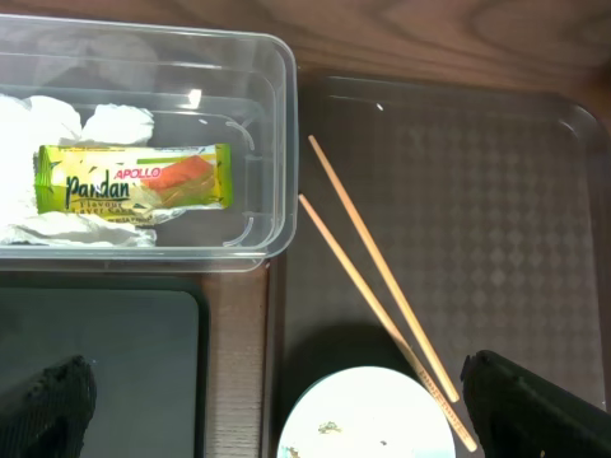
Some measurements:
What's the depth of the spot at pixel (60,428) in this frame (centimetres)? A rough figure will do.
8
What depth would a depth sensor at the camera report for the spot at pixel (196,38) (centimetres)? A rough figure will do.
25
When you look at this photo, can you tell me which of the two, the spot at pixel (539,46) or the spot at pixel (339,378), is positioned farther away from the camera that took it?
spot at pixel (539,46)
